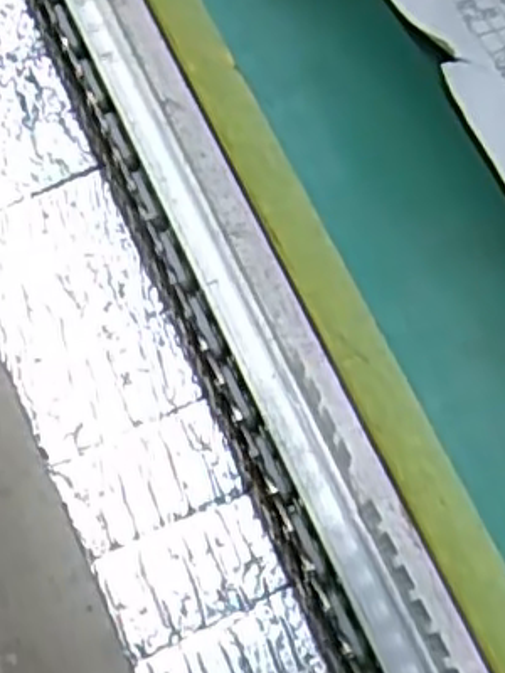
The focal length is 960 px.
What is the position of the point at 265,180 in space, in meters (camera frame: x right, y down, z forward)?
(0.003, -0.036, 0.224)

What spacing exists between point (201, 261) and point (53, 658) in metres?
0.152

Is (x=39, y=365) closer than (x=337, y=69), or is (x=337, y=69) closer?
(x=337, y=69)

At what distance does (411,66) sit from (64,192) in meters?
0.152

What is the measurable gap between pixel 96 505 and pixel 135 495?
13 mm

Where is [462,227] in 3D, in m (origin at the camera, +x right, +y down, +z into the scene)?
(0.049, -0.026, 0.230)

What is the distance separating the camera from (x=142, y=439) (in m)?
0.320

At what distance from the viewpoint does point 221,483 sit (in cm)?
31.6

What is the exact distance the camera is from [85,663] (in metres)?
0.305

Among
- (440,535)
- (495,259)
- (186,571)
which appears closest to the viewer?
(440,535)

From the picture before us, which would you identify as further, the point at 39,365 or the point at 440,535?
the point at 39,365

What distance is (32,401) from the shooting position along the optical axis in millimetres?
321

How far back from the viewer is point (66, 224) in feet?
1.124

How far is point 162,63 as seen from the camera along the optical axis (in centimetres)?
23.9

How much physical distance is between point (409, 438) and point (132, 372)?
0.141 meters

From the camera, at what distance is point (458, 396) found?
215 mm

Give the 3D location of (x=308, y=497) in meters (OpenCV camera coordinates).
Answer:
(0.012, 0.035, 0.215)

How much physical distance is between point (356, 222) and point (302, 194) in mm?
14

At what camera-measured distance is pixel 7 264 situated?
1.103 ft

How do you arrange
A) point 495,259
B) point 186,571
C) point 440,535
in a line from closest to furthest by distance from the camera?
point 440,535, point 495,259, point 186,571

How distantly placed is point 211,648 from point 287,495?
0.100 metres

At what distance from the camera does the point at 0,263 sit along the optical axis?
1.103 feet
